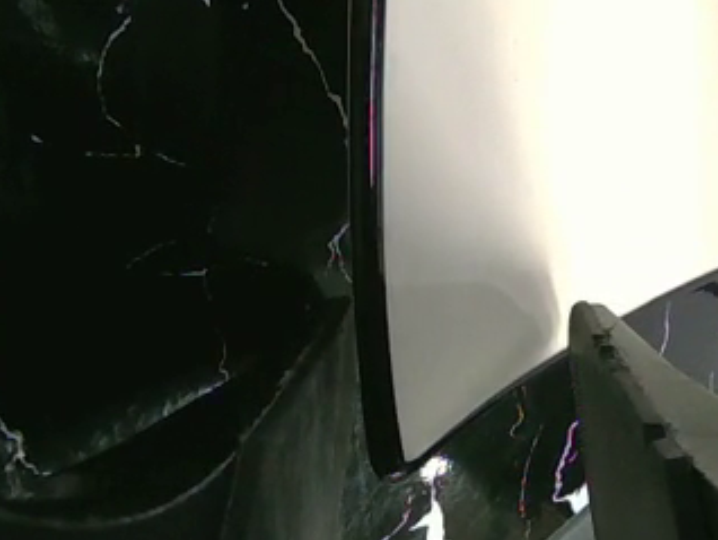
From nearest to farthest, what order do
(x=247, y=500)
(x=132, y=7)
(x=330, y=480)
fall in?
(x=247, y=500) < (x=132, y=7) < (x=330, y=480)

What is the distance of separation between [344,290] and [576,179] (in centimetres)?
4.5

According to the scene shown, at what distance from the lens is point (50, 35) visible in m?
0.105

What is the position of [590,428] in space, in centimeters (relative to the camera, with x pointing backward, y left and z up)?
(-12.8, -3.4, -2.3)

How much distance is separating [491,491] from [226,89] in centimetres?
13.2

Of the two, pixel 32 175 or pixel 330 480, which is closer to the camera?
pixel 32 175

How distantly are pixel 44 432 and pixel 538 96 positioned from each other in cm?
8.7

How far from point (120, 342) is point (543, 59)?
0.076m

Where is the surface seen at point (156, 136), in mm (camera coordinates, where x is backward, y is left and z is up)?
(-119, 26, 18)

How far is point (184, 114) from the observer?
0.120m

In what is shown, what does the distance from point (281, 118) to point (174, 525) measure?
7.7 centimetres

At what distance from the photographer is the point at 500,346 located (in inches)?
5.44

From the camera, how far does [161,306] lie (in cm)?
13.1

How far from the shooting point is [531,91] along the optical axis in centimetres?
13.5

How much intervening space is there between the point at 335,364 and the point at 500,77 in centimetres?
4.9

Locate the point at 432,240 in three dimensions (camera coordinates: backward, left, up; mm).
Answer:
(-120, -10, 4)

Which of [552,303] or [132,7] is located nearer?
[132,7]

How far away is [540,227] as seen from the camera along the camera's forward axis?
144 mm

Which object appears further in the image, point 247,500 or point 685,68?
point 685,68

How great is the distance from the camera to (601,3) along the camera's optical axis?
0.147 metres

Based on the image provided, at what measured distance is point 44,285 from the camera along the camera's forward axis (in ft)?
0.387

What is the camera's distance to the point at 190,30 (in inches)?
4.57

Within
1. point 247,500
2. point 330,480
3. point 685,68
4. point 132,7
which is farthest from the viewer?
point 685,68
